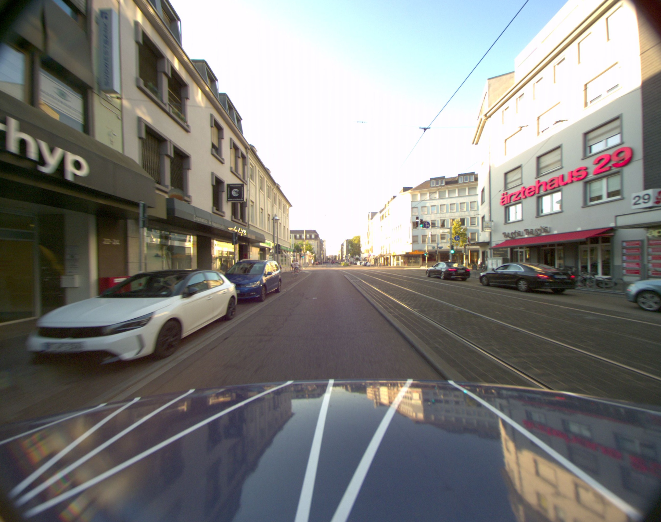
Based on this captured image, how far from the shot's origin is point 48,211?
18.1 ft

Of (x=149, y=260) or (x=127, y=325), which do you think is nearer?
(x=127, y=325)

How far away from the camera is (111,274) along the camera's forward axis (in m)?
7.34

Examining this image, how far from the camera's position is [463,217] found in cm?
4646

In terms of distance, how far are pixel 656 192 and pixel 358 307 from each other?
15131 millimetres

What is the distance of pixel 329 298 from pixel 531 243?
1680 centimetres

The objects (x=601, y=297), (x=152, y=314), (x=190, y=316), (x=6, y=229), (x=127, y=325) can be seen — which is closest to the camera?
(x=127, y=325)

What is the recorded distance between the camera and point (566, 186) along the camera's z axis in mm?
15888

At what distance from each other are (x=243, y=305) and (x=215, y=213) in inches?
281

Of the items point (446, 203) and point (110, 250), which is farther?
point (446, 203)

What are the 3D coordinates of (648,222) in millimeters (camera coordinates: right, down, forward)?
(14520, -1887, 10658)

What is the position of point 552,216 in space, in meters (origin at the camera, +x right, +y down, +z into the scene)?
(16.14, -3.48, 17.00)

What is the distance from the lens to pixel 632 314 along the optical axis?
6.88 metres

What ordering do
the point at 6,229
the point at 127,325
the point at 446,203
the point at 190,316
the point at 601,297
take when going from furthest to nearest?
1. the point at 446,203
2. the point at 601,297
3. the point at 6,229
4. the point at 190,316
5. the point at 127,325

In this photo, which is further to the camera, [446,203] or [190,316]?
[446,203]

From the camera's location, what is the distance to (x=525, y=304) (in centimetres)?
814

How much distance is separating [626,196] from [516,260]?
867cm

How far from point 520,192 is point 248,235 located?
22413 mm

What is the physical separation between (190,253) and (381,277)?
14.8 meters

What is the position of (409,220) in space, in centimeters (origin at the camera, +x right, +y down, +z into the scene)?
(1690, -940, 5064)

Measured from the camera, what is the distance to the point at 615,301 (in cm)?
959

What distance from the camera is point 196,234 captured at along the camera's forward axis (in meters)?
11.9

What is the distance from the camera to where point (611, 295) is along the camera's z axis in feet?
33.7
